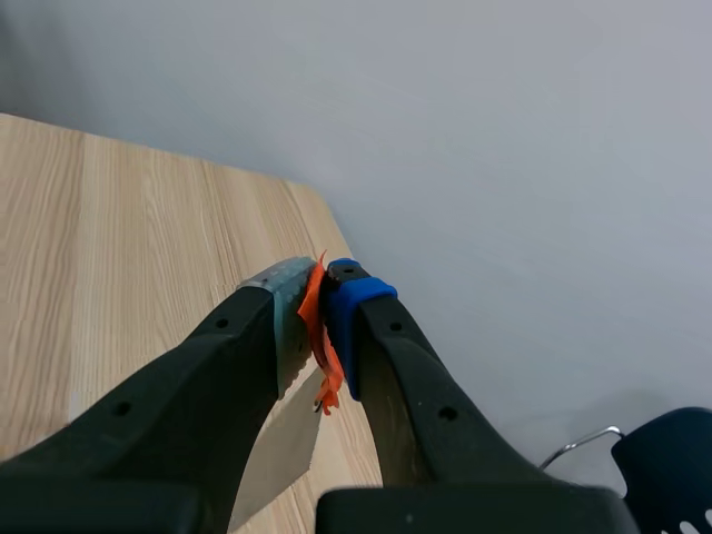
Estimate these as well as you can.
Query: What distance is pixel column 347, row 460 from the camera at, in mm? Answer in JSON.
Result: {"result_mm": 445}
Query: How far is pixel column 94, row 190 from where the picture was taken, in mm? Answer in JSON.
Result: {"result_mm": 548}
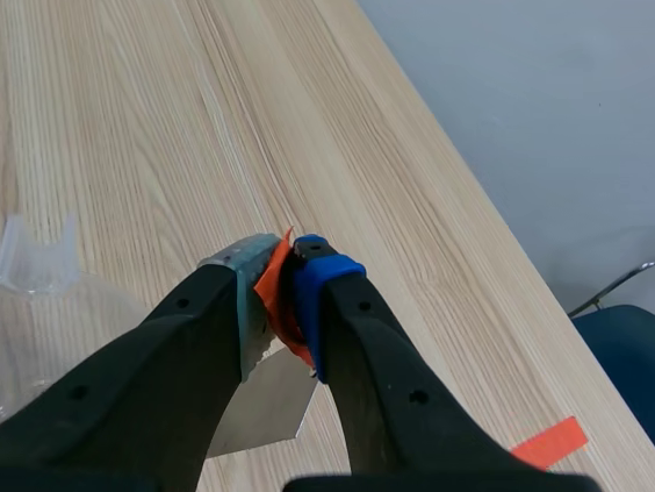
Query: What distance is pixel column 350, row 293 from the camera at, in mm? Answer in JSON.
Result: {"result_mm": 94}
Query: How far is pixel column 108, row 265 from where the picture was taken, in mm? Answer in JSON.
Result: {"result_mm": 275}
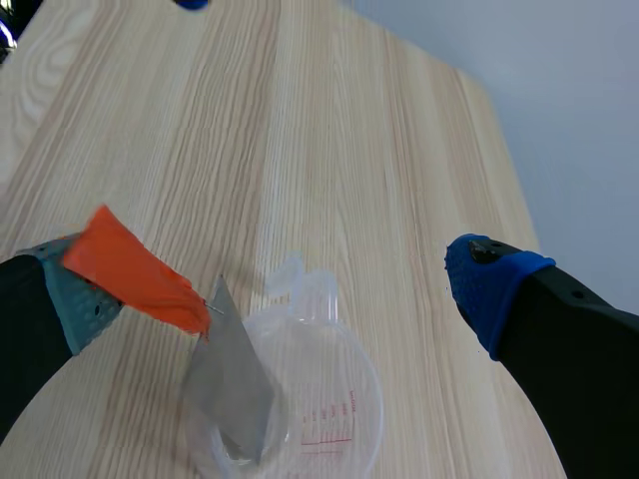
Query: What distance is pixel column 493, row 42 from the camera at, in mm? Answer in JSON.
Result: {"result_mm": 634}
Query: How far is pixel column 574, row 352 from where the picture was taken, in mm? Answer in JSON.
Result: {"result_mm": 71}
